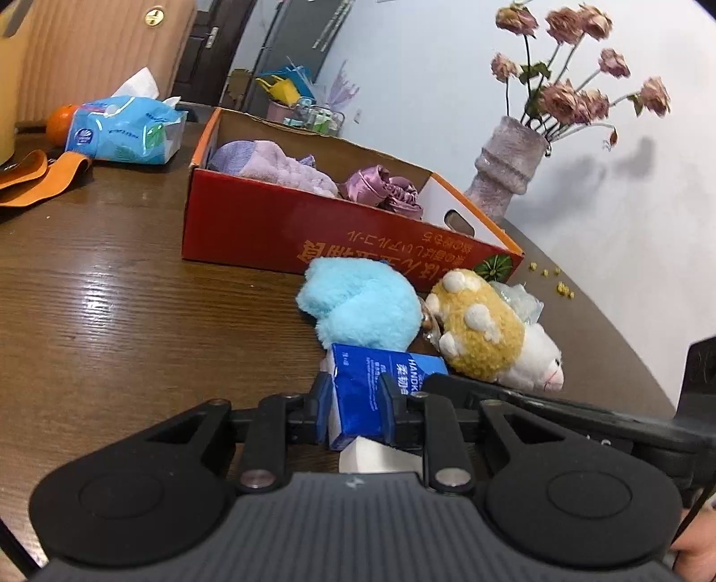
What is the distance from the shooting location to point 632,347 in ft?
1.784

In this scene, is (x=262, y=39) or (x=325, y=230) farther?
(x=262, y=39)

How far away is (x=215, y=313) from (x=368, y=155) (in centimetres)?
32.9

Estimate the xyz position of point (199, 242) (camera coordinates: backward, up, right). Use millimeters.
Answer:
(-211, 39, -108)

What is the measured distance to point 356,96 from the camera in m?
1.783

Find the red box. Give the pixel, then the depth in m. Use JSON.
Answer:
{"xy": [287, 223], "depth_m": 0.223}

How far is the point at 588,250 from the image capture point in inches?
25.97

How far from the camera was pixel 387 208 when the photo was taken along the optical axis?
43.3 cm

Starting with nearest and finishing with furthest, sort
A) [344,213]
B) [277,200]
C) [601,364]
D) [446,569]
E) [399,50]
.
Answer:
[446,569]
[277,200]
[344,213]
[601,364]
[399,50]

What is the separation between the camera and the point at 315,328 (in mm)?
220

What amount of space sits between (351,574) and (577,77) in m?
1.077

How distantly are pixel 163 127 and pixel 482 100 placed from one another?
3.562 feet

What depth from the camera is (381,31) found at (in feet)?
5.231

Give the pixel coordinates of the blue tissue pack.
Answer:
(371, 392)

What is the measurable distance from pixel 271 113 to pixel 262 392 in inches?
109.56

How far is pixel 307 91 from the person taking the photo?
208.7cm

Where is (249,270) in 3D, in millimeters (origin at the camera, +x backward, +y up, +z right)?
(-238, 21, -79)

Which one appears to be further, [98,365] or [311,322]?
[311,322]

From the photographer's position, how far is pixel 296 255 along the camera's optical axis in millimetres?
245
